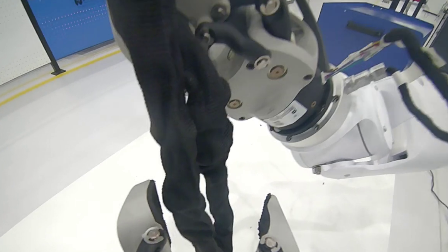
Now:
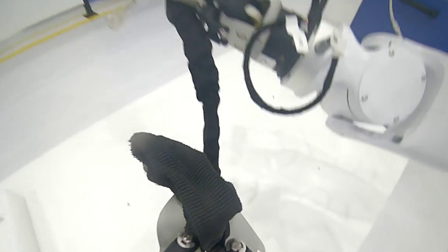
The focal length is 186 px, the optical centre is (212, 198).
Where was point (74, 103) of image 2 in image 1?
[49, 157]
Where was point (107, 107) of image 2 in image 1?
[85, 157]
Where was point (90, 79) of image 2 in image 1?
[64, 132]
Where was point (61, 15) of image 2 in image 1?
[28, 75]
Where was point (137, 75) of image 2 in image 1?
[113, 123]
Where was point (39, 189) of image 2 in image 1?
out of view
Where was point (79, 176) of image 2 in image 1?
[76, 233]
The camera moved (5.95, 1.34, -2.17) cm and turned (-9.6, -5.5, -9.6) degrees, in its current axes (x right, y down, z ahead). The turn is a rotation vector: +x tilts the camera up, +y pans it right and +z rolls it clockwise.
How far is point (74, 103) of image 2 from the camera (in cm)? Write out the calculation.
Match in image 1: (49, 157)
Lens distortion: too large to triangulate
Depth ≈ 131.8 cm
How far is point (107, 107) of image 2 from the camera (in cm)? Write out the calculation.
Match in image 1: (85, 157)
Lens distortion: small
With the camera's turn undone = (85, 157) rotated by (9.6, 5.5, 9.6) degrees = (114, 107)
Shift in x = 114 − 107 = 7 px, too small to triangulate
Depth ≈ 130.0 cm
